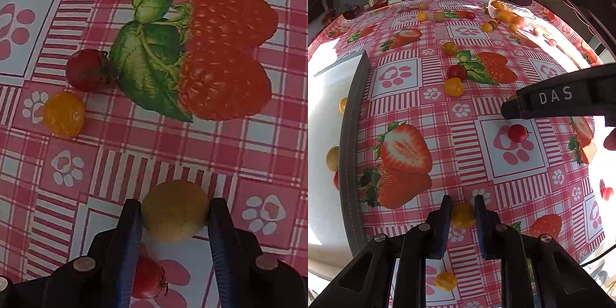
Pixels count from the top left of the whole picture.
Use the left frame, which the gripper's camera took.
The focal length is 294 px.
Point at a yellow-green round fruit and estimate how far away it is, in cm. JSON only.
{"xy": [175, 211], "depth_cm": 11.1}
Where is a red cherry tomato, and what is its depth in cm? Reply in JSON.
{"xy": [149, 277], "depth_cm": 11.3}
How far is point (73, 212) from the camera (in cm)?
13.7
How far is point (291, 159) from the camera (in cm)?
12.7
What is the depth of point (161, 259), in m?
0.13
